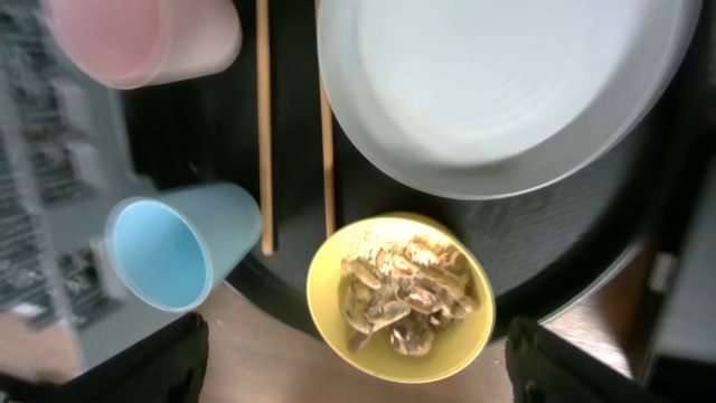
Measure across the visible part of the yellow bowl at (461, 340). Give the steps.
True size ≈ 11.6 cm
Edge pixels: (335, 234), (466, 365)
Size in the image = √((466 - 335)² + (365 - 234)²) = 185 px
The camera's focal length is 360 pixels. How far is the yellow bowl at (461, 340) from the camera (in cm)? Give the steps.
Distance from the camera = focal length × true size / size in the image = 360 × 11.6 / 185 = 22.6 cm
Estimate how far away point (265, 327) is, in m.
0.336
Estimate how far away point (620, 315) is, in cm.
23.8
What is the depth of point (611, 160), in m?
0.211
